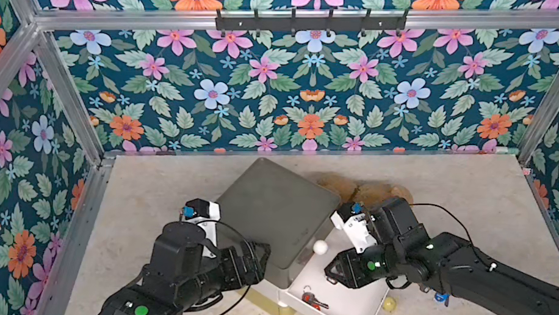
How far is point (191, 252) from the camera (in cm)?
57.5
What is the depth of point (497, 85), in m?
1.108
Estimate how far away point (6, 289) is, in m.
0.906
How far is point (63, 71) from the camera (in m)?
1.052
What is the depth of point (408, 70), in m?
1.074
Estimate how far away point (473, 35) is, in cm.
100.1
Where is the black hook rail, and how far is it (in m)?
(257, 22), 0.940 m
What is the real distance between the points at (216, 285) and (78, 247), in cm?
57.5
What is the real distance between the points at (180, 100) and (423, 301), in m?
0.754
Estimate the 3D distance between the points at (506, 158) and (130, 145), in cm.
104.4
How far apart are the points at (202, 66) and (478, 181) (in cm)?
76.6
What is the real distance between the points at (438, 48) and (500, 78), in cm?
18.9
